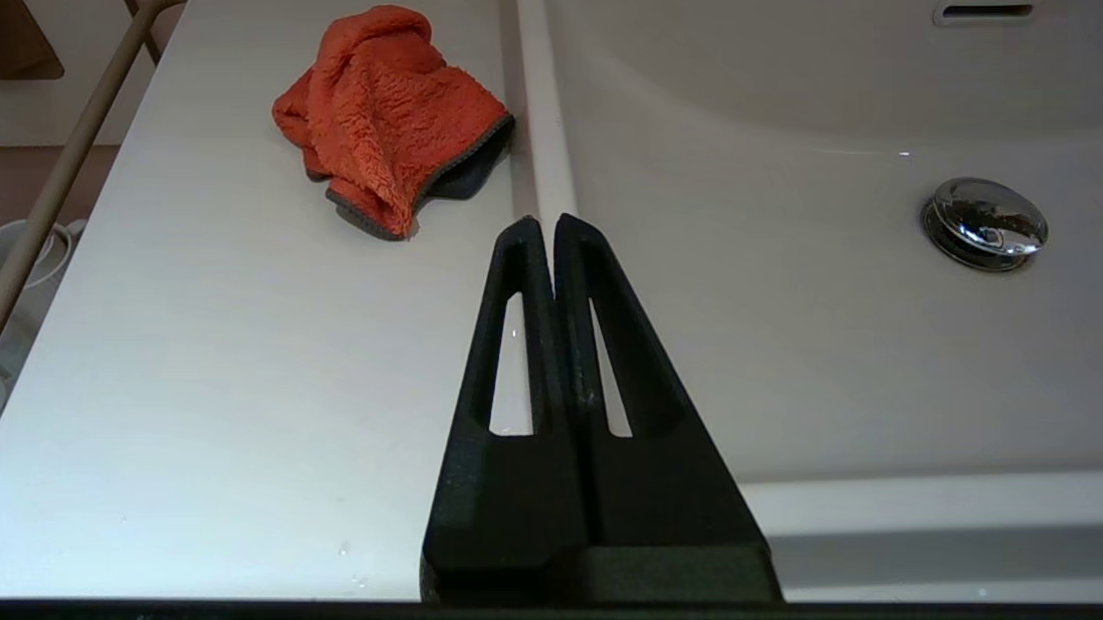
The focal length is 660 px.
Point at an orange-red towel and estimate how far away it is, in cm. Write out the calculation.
Location: (390, 113)
Opposite edges: (318, 46), (457, 199)
Size in pixels = √((457 − 318)² + (199 − 46)²) = 207 px
Physical size ≈ 10.2 cm
Distance = focal length × physical size / size in pixels = 660 × 10.2 / 207 = 32.5 cm
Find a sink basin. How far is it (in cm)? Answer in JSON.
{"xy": [801, 320], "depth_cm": 36.7}
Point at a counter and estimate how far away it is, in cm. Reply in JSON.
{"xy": [228, 369], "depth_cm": 28.5}
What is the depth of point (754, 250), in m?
0.40
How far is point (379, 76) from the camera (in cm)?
31.7
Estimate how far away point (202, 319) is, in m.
0.30
